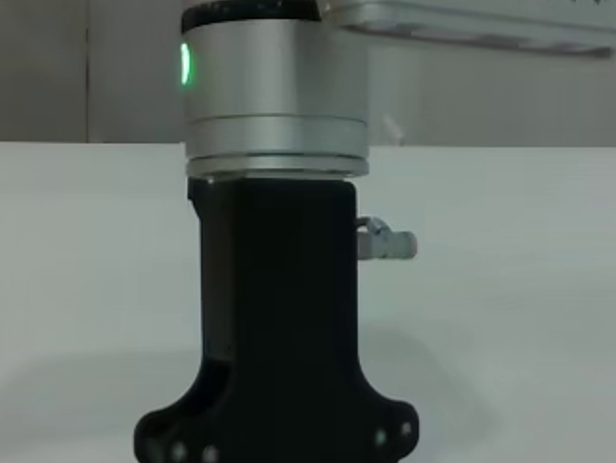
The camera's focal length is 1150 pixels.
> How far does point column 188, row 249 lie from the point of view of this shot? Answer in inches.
Close to 24.0 in.
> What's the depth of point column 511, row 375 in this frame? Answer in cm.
Point column 511, row 375 sits about 53.7 cm away.
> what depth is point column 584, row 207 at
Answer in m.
It's roughly 0.720 m from the lens.
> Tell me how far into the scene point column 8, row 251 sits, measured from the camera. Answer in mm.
Around 583 mm.
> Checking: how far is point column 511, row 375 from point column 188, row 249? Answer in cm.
The distance is about 18.3 cm.
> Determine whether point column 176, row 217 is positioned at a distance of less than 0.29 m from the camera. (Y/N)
N
